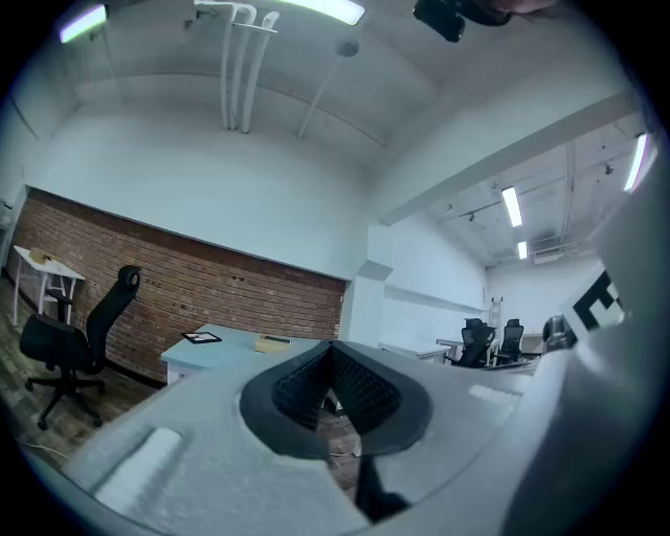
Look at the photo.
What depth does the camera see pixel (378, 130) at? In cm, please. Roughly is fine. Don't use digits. One hundred seventy-one centimetres.
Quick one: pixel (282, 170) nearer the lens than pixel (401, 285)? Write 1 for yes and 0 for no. 1
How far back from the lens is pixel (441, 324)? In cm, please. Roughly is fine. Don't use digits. Two hundred sixty-two centimetres.
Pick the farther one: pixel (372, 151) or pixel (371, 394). Pixel (372, 151).
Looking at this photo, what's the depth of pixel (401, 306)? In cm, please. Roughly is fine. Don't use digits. Two hundred seventeen centimetres.
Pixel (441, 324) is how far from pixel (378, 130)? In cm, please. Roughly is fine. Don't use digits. Three hundred forty-five centimetres.
